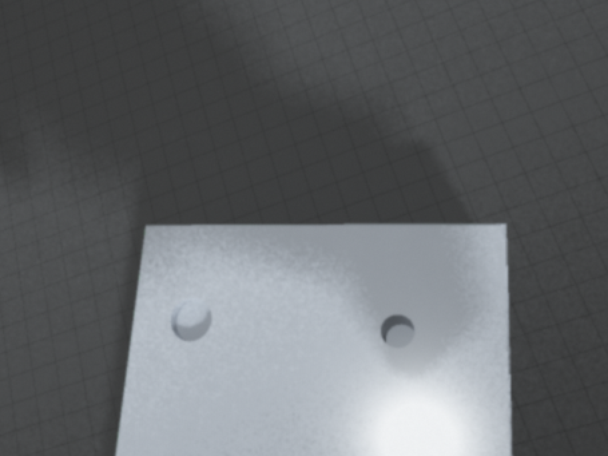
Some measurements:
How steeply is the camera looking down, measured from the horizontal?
69°.
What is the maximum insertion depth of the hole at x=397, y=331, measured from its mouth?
1.6 centimeters.
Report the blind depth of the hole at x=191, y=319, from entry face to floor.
0.4 centimeters.
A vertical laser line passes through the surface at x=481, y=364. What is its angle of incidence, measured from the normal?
0°.
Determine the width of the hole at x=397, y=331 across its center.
0.8 centimeters.
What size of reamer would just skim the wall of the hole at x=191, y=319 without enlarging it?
1.1 centimeters.
